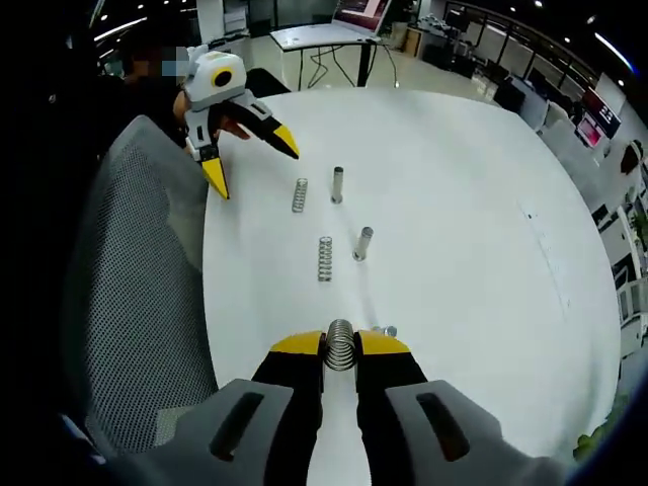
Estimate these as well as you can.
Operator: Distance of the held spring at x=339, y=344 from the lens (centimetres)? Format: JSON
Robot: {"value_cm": 10.9}
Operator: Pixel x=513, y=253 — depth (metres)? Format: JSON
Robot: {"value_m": 0.267}
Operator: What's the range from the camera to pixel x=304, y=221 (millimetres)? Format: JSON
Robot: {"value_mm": 281}
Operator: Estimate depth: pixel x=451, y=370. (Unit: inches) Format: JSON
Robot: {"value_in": 7.5}
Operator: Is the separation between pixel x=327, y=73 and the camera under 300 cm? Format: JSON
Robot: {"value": true}
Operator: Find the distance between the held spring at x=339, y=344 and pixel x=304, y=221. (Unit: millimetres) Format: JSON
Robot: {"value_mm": 195}
